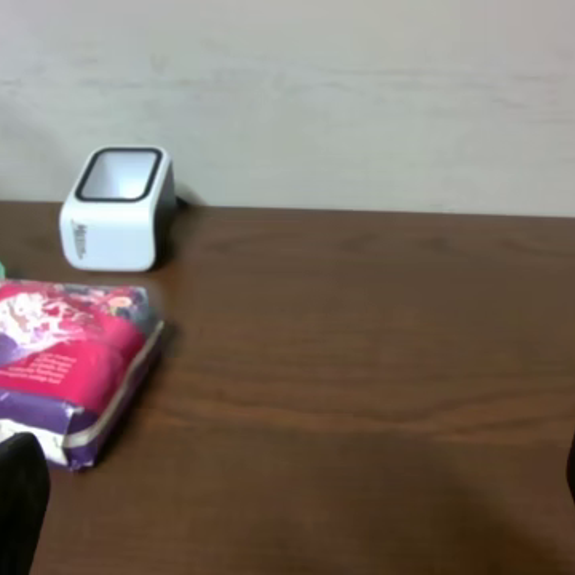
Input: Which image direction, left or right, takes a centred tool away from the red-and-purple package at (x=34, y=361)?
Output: Right.
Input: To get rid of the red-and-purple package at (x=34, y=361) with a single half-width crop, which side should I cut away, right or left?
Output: Left.
